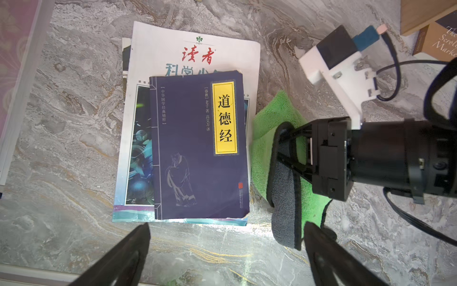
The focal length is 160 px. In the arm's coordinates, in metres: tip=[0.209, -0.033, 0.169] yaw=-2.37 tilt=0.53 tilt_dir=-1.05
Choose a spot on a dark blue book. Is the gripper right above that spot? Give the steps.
Dark blue book: at (200, 184)
Spot straight below the gripper: (214, 184)
Gap right in the picture ≈ -0.018 m
Gap up in the picture ≈ 0.000 m
Picture right, in the arm's axes = (cos(yaw), sin(yaw)) = (cos(-2.37), sin(-2.37)) = (-0.717, -0.697)
Picture up, in the arm's axes = (-sin(yaw), cos(yaw)) = (0.697, -0.717)
Move = gap right × picture right + gap up × picture up = -0.018 × (-0.717, -0.697) + 0.000 × (0.697, -0.717) = (0.013, 0.013) m
Goal = tip + move = (0.209, -0.033) + (0.013, 0.013) = (0.222, -0.020) m
Length of the move = √(0.013² + 0.013²) = 0.018 m
Lined up (within 0.02 m)? 0.018 < 0.02, so yes
